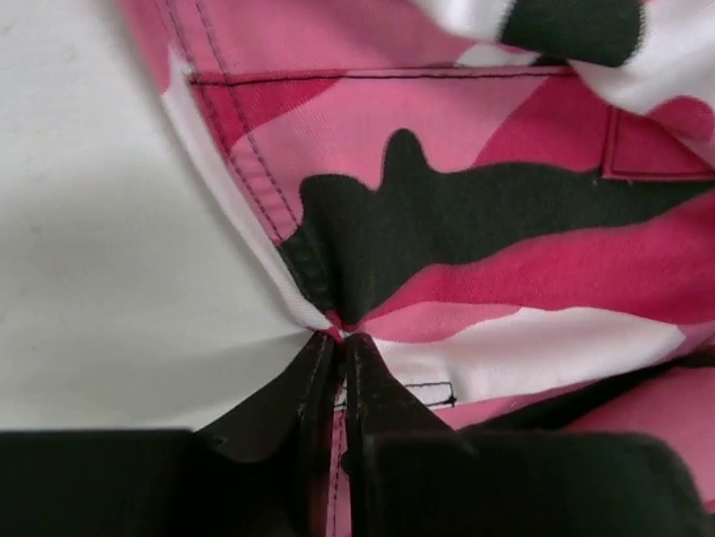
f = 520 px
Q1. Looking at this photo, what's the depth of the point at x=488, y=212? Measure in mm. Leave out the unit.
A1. 141

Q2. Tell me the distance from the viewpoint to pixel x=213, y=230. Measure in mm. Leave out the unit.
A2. 126

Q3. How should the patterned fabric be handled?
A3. Pinch an edge and lift gently.

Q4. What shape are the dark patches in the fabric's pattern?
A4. Irregular, wavy blobs.

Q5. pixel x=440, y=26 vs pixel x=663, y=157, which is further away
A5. pixel x=663, y=157

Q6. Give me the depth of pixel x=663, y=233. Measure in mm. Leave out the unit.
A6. 160

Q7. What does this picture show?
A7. A dark two-fingered gripper is at the edge of a pink, black and white camouflage-patterned piece of clothing or fabric lying on a pale surface.

